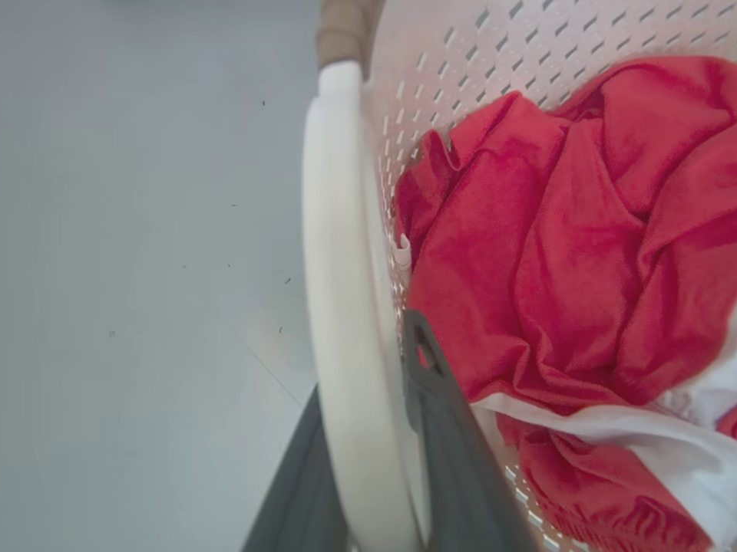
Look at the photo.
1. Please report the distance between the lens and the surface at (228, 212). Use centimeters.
23.2 cm
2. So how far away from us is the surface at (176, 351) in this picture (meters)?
0.230 m
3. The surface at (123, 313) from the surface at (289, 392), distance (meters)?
0.111 m
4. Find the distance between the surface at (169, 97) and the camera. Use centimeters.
23.7 cm
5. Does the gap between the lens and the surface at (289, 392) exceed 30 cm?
no
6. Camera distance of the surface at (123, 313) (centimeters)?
23.3 cm
